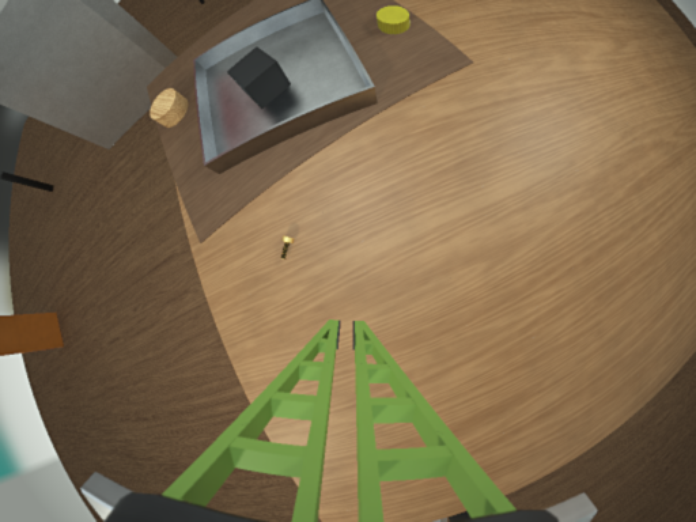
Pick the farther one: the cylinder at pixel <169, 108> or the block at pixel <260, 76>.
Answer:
It's the cylinder.
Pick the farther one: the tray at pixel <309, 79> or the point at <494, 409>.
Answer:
It's the tray at pixel <309, 79>.
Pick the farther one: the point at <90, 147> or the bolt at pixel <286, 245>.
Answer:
It's the point at <90, 147>.
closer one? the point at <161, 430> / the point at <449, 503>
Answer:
The point at <449, 503> is nearer.
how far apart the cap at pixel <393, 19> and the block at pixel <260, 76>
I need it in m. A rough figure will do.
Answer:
Approximately 0.22 meters.
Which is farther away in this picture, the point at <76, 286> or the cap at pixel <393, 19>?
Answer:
That would be the point at <76, 286>.
